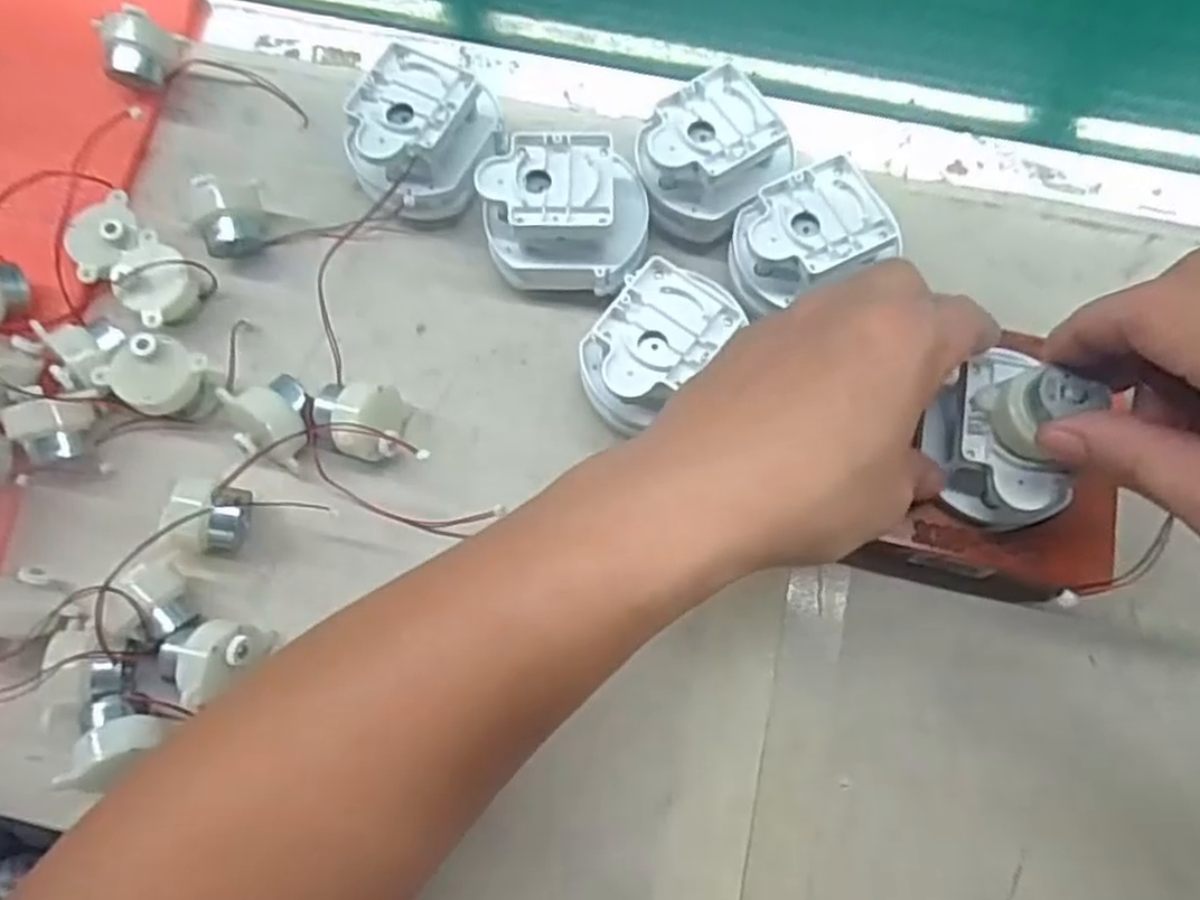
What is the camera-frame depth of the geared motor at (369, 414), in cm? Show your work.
Opposite edges: (312, 413), (410, 413)
Real size across the view ≈ 4.0 cm
Size in the image = 410 − 312 = 98 px
Focal length ≈ 820 px
Distance from the camera = focal length × real size ÷ size in the image = 820 × 4.0 ÷ 98 = 33.5 cm
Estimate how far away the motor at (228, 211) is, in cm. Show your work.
Opposite edges: (216, 177), (216, 258)
Real size across the view ≈ 3.6 cm
Size in the image = 258 − 177 = 81 px
Distance from the camera = focal length × real size ÷ size in the image = 820 × 3.6 ÷ 81 = 36.4 cm
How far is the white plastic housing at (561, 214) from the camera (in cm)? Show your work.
Opposite edges: (481, 214), (649, 214)
Real size across the view ≈ 7.3 cm
Size in the image = 649 − 481 = 168 px
Distance from the camera = focal length × real size ÷ size in the image = 820 × 7.3 ÷ 168 = 35.6 cm
